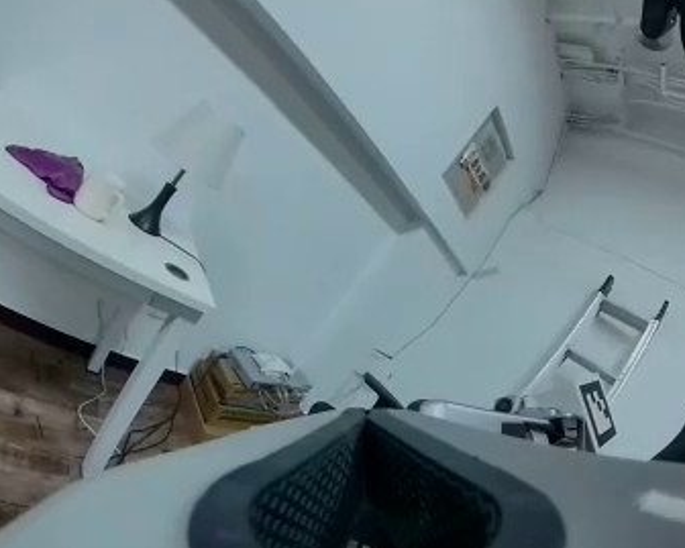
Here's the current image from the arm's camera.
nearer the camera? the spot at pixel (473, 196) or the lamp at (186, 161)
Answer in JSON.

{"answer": "lamp at (186, 161)"}

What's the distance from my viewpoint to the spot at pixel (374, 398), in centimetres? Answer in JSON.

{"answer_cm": 212}

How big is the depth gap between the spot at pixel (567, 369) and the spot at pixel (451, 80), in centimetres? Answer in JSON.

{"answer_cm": 23}

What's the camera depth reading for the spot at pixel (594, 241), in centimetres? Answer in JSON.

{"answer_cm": 165}

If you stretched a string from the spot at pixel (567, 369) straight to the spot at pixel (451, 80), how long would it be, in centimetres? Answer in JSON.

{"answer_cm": 166}

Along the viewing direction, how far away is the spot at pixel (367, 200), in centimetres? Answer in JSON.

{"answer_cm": 148}

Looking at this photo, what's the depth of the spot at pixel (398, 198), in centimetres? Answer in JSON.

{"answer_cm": 155}

